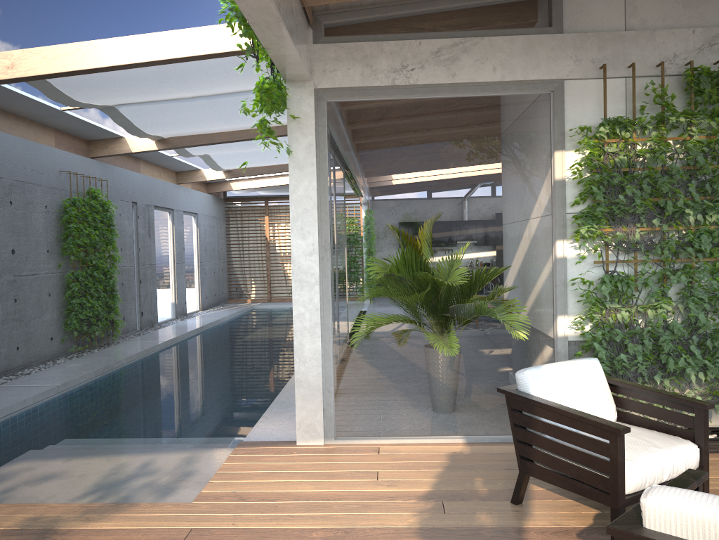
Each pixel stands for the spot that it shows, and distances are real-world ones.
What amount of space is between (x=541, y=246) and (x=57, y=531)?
3.58 metres

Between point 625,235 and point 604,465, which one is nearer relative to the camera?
point 604,465

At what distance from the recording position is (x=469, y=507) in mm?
3488

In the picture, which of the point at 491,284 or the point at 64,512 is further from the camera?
the point at 491,284

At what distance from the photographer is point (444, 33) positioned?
4.55 m

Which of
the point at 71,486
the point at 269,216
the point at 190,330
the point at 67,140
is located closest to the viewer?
the point at 71,486

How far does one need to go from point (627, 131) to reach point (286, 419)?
3.61 meters

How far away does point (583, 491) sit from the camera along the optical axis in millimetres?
3105

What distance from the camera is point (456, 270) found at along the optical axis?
4.64 metres

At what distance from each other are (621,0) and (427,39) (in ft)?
4.67

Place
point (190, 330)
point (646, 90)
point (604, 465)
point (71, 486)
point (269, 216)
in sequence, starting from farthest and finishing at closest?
1. point (269, 216)
2. point (190, 330)
3. point (646, 90)
4. point (71, 486)
5. point (604, 465)

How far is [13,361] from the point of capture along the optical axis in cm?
793

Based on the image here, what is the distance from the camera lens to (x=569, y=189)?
4.56 meters

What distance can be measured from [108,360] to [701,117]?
25.5ft

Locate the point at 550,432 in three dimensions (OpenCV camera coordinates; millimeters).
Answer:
(1004, 849, 3266)

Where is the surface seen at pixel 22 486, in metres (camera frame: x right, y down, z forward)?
(-2.17, 1.39, 4.00)

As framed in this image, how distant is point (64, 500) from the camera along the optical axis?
3753 mm

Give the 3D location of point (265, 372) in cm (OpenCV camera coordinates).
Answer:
(-122, 131, 801)

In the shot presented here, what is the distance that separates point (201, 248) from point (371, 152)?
12.0 m

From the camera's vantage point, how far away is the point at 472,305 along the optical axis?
464 cm

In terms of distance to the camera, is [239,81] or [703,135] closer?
[703,135]

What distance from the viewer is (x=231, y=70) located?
22.4 ft

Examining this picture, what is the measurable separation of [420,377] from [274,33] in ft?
8.55
